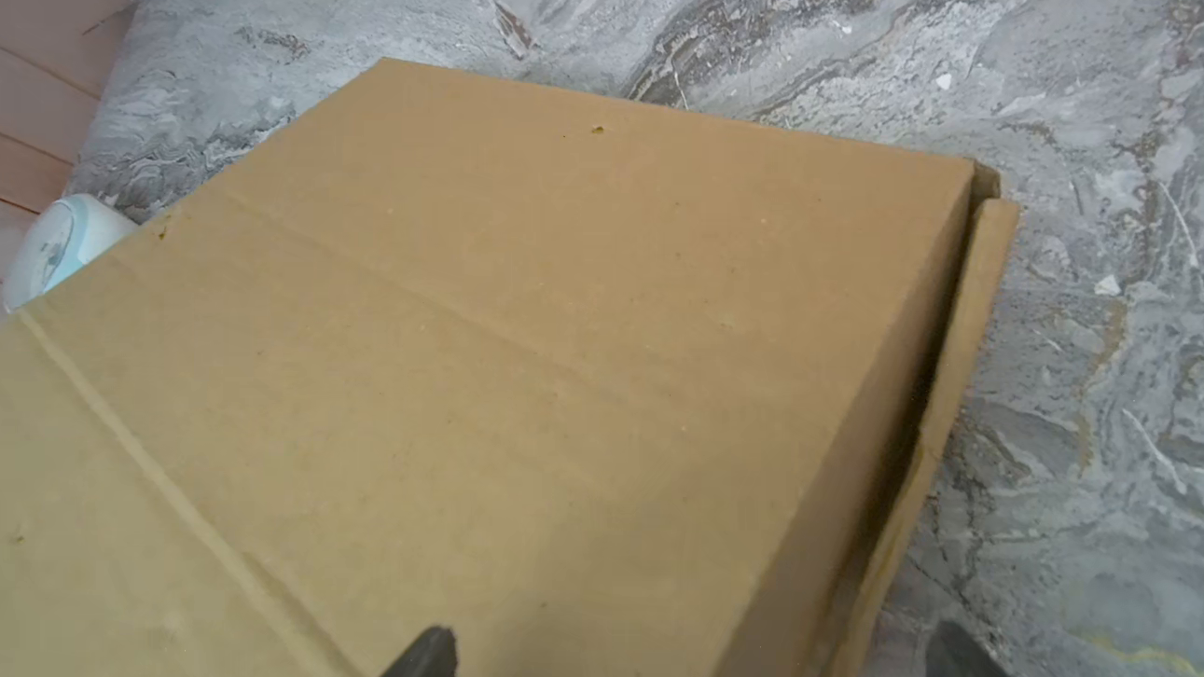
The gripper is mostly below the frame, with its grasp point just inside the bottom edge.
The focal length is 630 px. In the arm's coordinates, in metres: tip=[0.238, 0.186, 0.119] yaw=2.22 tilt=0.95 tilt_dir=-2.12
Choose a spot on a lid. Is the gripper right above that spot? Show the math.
Lid: at (467, 377)
Spot straight below the gripper: (706, 652)
Offset right in the picture ≈ -0.063 m
Offset up in the picture ≈ 0.053 m
Picture right, in the arm's axes = (cos(yaw), sin(yaw)) = (cos(2.22), sin(2.22)) = (-0.605, 0.797)
Picture up, in the arm's axes = (-sin(yaw), cos(yaw)) = (-0.797, -0.605)
Move = offset right · picture right + offset up · picture up = -0.063 · (-0.605, 0.797) + 0.053 · (-0.797, -0.605) = (-0.004, -0.082) m
Goal = tip + move = (0.238, 0.186) + (-0.004, -0.082) = (0.234, 0.104) m
Length of the move = √((-0.004)² + (-0.082)²) = 0.082 m
Lined up (within 0.02 m)? 0.082 ≥ 0.02, so no
